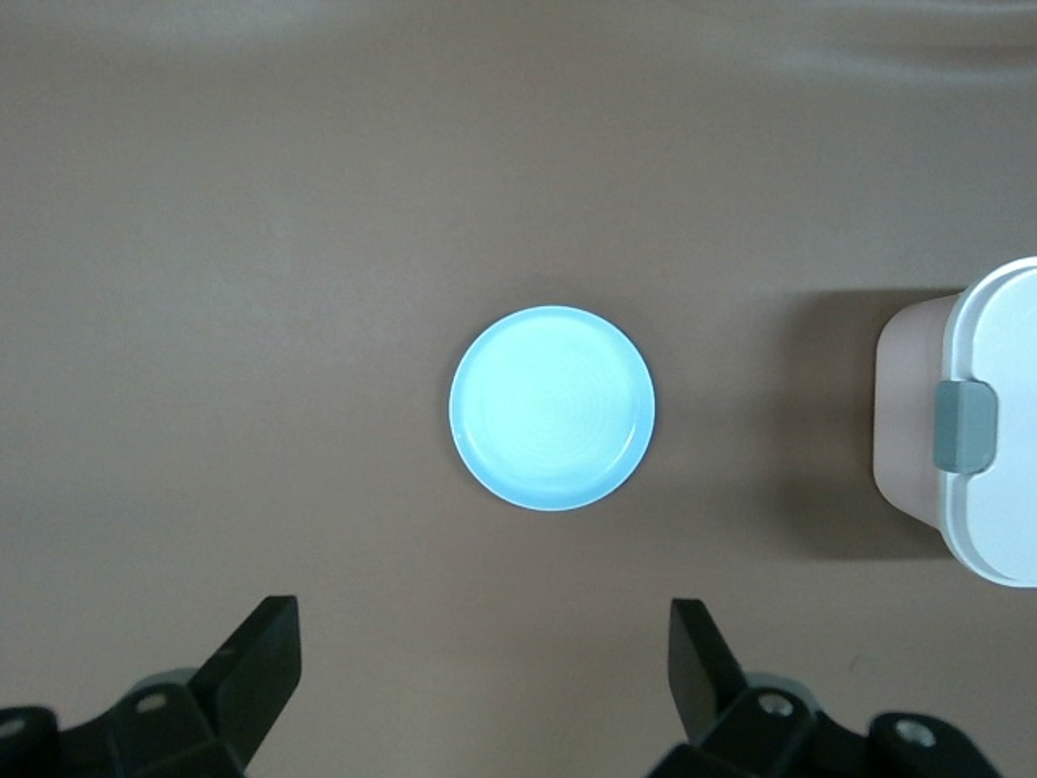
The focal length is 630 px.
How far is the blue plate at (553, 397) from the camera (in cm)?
57.4
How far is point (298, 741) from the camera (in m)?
0.605
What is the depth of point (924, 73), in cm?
57.4
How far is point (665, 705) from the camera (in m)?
0.610
